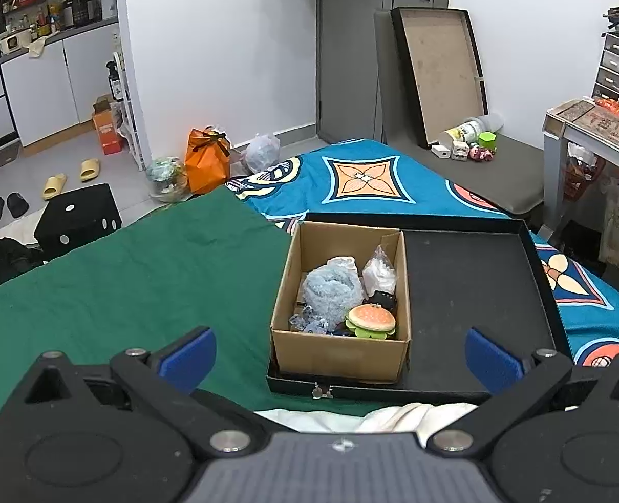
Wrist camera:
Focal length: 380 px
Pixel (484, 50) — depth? Roughly 0.954 m.
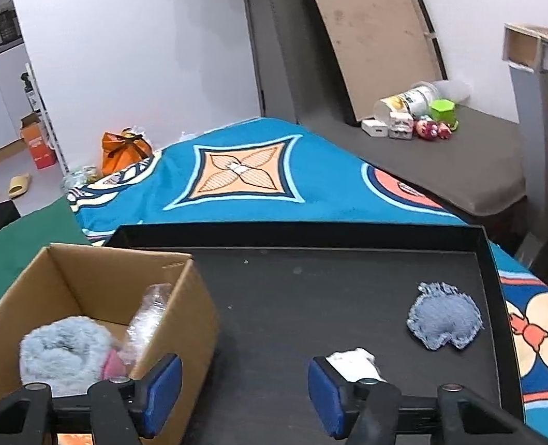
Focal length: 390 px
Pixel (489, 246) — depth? Roughly 0.300 m.
